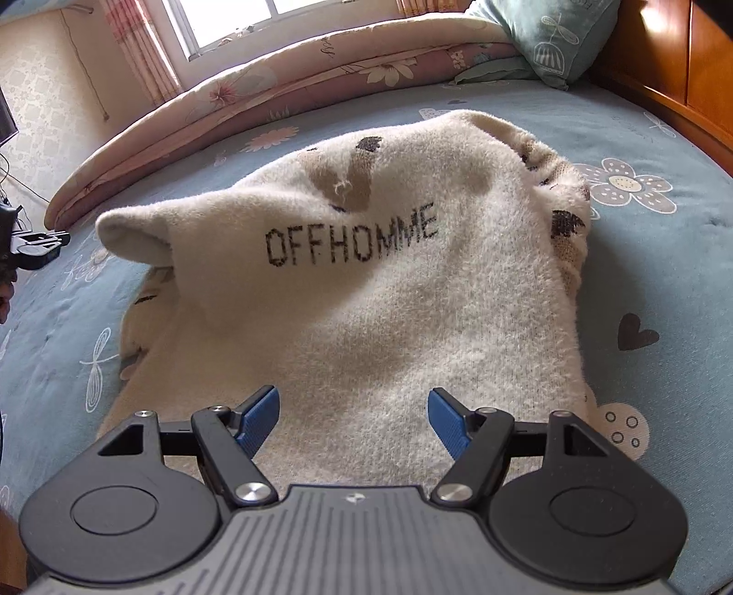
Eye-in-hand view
Measure how far the blue floral sheet at column 641, row 283 and the fluffy cream sweater at column 366, row 283 are from each other.
Best guess: 9.8 inches.
Which is nearest the camera out of the rolled pink floral quilt at column 275, row 82 and the fluffy cream sweater at column 366, row 283?
That's the fluffy cream sweater.
Looking at this photo, what's the depth of the blue floral sheet at column 641, row 283?
The depth is 8.8 inches.
From where this photo was taken, how far away is the spot at pixel column 113, row 96?
Roughly 68.0 inches.
Work out how far the spot at pixel column 585, row 446 is from the camera's viewpoint.
That's 2.7 inches.
What distance is the spot at pixel column 261, row 308 from the camera at?
I'd say 11.4 inches.
How much farther into the scene does the spot at pixel column 142, row 222 lie than the spot at pixel column 391, row 431?
Close to 3.6 inches.
